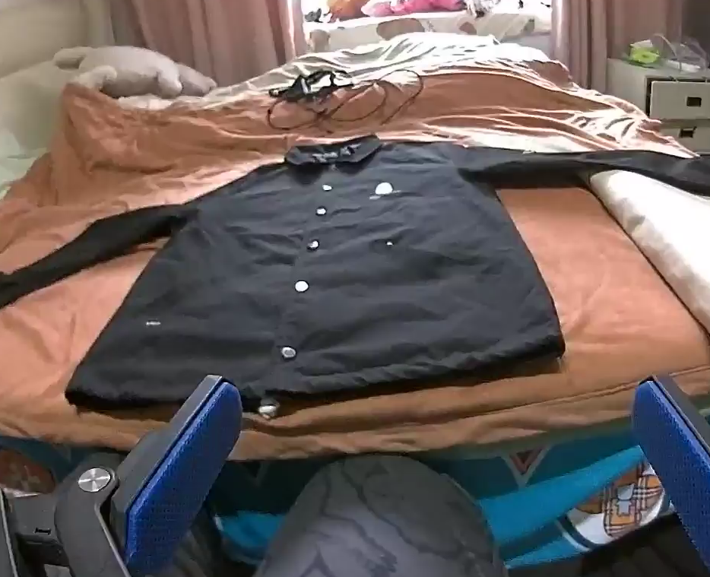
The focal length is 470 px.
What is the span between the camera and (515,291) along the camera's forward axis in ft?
1.402

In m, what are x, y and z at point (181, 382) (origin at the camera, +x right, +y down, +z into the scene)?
(-0.160, 0.086, 0.405)

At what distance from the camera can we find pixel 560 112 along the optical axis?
92.9cm

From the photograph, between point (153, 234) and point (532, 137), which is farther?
point (532, 137)

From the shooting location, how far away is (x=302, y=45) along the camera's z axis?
1.788 metres

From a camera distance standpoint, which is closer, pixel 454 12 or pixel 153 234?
pixel 153 234

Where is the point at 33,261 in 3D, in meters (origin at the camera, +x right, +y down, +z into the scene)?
(-0.668, -0.037, 0.799)

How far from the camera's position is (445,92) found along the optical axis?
1.050 m

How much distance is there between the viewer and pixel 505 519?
466 mm

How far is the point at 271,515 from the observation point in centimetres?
49.6

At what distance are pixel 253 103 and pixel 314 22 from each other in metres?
1.151

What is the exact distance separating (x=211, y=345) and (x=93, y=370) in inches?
5.44

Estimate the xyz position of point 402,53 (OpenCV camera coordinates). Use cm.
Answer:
(14.6, -81.8, 149.2)

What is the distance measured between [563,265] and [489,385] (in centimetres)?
19.2

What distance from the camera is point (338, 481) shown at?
0.368 meters

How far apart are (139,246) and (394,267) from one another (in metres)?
0.454

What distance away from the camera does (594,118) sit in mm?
909

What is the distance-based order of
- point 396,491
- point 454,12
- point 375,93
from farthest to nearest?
1. point 454,12
2. point 375,93
3. point 396,491

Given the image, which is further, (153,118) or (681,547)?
(153,118)

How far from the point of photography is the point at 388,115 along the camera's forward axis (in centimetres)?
106.4

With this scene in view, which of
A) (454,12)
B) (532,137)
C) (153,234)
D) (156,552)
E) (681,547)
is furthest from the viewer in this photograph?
(454,12)

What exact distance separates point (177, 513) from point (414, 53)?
1580 mm

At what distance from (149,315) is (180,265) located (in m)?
0.117
